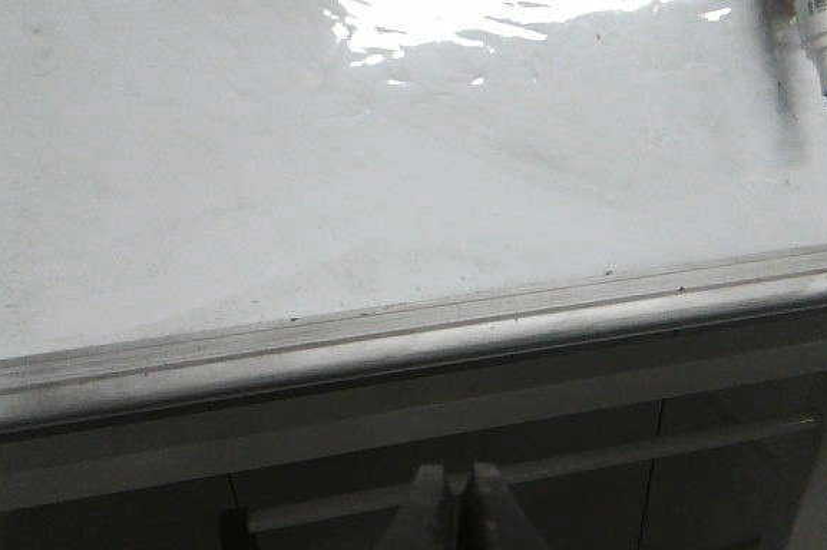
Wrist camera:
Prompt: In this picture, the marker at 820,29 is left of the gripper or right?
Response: right

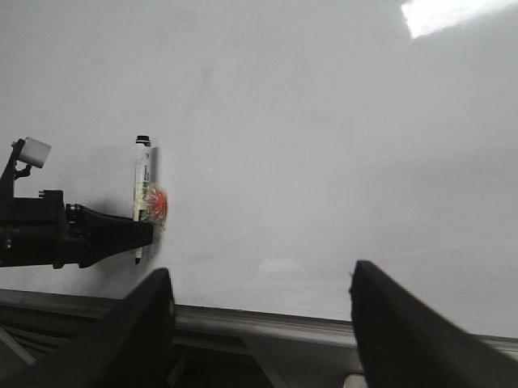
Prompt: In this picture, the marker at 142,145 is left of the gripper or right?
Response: left

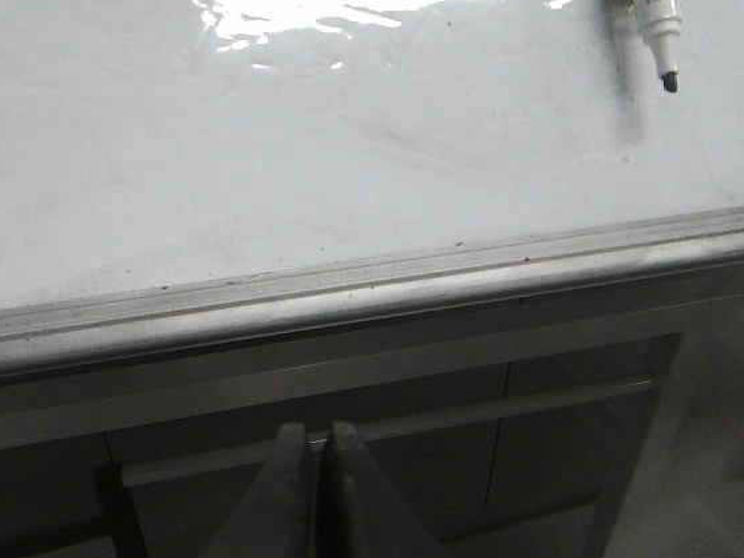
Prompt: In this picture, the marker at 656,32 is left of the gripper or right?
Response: right

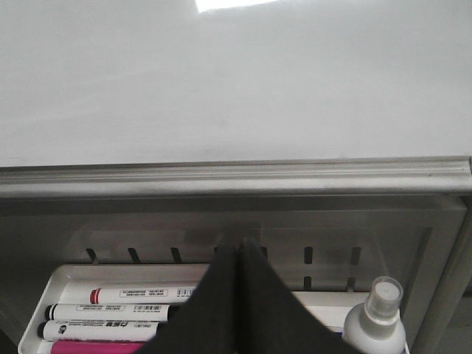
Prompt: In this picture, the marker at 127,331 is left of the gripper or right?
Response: left

